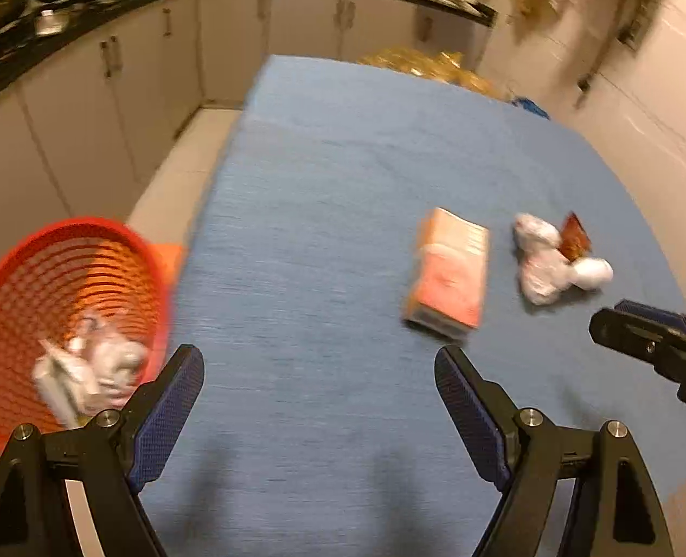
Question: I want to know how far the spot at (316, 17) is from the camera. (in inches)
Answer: 47.7 in

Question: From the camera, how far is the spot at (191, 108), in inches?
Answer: 57.8 in

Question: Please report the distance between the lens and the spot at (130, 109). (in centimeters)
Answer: 91.0 cm

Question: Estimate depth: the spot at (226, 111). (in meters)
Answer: 1.621 m

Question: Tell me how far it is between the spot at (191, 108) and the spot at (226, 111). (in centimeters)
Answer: 21.6 cm

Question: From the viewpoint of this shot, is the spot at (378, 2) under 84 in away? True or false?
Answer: true

